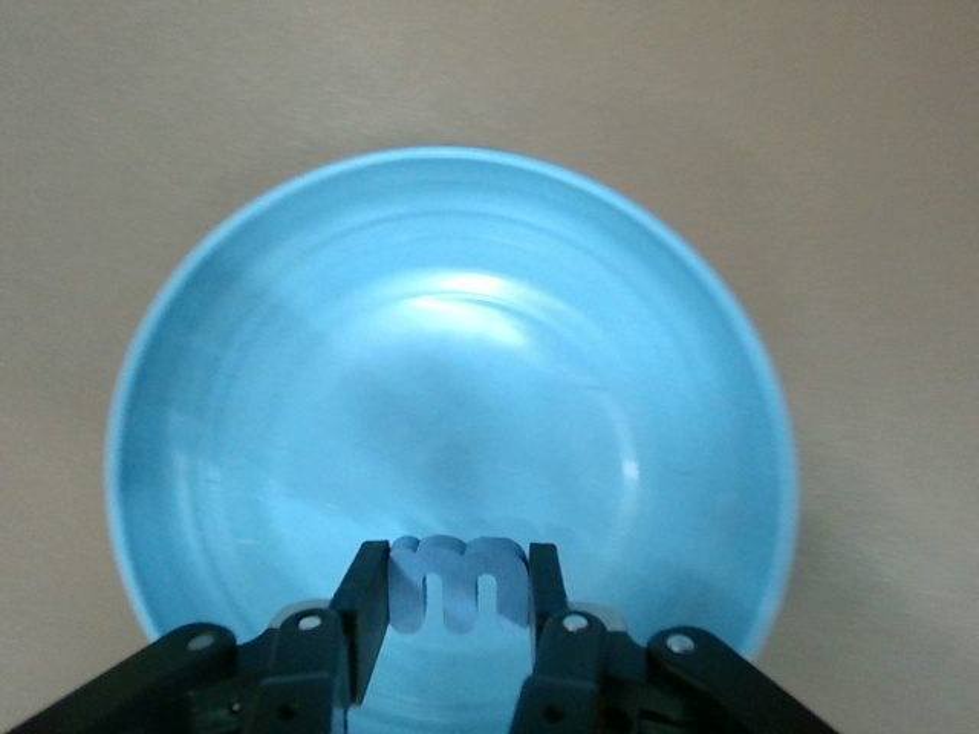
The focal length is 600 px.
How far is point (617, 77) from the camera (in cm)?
18.1
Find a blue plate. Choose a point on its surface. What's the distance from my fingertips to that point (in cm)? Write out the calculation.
Where the fingertips would meet: pixel (457, 597), depth ≈ 16.4 cm
Blue plate: pixel (456, 343), depth ≈ 18.4 cm
Forward = object depth - fingertip depth = 18.4 - 16.4 = 2.0 cm
Right of the fingertips ≈ -0.1 cm
Down from the fingertips ≈ -7.2 cm
Distance = √(forward² + right² + down²) = √(2.0² + (-0.1)² + (-7.2)²) = 7.5 cm
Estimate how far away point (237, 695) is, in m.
0.105
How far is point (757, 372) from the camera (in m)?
0.164
